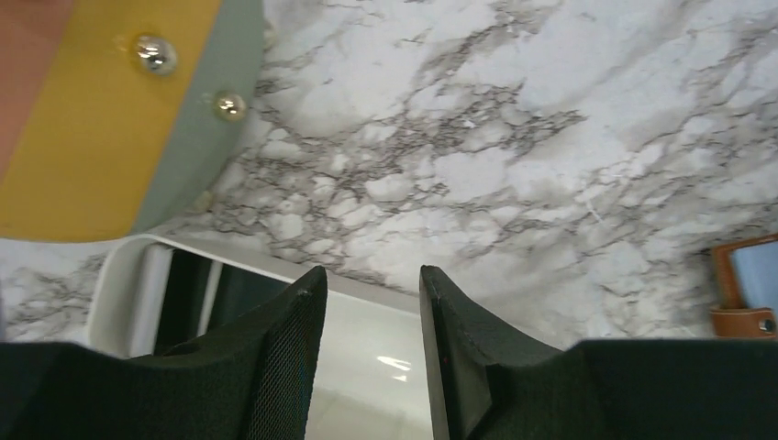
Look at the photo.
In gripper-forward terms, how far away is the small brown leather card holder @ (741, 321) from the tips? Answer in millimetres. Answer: 32 mm
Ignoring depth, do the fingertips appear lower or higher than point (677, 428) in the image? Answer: higher
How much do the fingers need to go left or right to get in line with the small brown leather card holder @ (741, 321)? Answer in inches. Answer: right: 9 in
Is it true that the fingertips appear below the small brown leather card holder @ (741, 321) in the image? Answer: no
